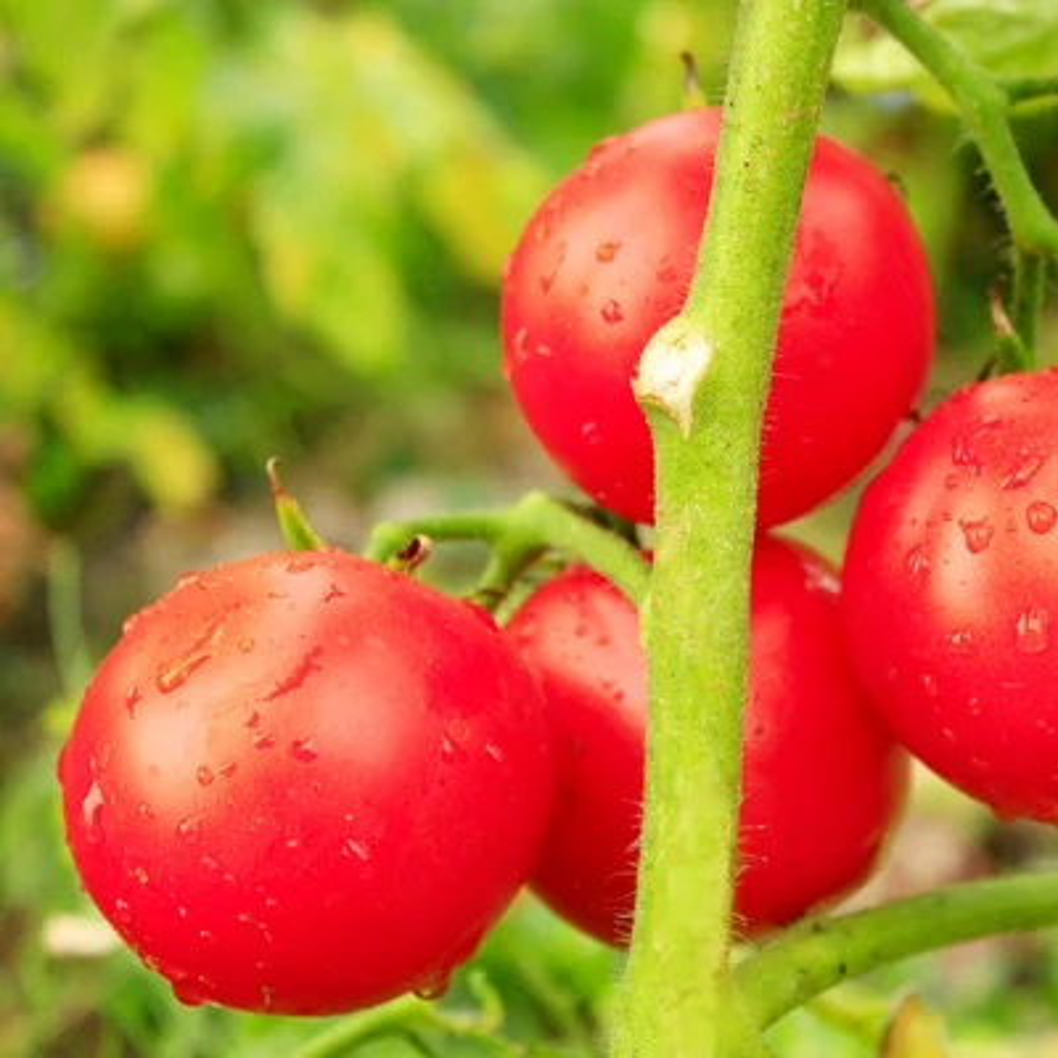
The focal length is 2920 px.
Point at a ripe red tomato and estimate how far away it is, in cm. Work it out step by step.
Position in the image: (305, 784)
Endpoints: (67, 831), (548, 741)
Apparent span = √((548 - 67)² + (831 - 741)²) = 489 px
Physical span ≈ 4.4 cm
Depth = focal length · physical span / apparent span = 2920 · 4.4 / 489 = 26.3 cm
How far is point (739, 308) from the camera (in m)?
0.25
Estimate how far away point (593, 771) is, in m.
0.28
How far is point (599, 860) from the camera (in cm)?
28.7
